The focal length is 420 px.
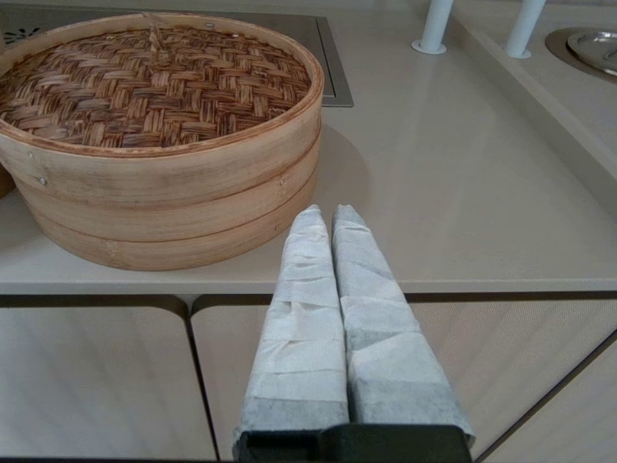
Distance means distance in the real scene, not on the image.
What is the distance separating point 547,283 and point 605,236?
0.316 feet

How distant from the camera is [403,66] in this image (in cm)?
65.6

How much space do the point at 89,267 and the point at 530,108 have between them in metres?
0.54

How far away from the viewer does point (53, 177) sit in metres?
0.27

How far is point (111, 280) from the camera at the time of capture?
31.3 centimetres

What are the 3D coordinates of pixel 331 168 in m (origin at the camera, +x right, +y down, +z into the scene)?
(0.024, -0.068, 0.449)

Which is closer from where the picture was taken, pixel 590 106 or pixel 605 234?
pixel 605 234

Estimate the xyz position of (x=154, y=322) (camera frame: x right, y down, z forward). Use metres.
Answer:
(-0.134, 0.079, 0.353)

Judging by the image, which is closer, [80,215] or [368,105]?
[80,215]

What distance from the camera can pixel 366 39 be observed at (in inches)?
28.62

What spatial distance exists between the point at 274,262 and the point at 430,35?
0.56m

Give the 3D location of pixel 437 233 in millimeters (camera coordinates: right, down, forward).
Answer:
(120, 2, 390)

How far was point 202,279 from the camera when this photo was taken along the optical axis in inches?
12.63

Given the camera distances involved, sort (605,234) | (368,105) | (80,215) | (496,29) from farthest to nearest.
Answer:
(496,29) → (368,105) → (605,234) → (80,215)

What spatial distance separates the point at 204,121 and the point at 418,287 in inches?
8.47

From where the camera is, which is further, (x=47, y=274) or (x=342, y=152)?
(x=342, y=152)

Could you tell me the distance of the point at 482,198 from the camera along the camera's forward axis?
431 mm

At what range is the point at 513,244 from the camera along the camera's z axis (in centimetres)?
38.7

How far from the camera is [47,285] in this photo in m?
0.31

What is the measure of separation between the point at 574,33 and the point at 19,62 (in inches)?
37.29

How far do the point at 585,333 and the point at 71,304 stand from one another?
1.564ft

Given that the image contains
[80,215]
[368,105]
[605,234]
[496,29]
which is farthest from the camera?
[496,29]

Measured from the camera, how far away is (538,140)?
51.6 cm
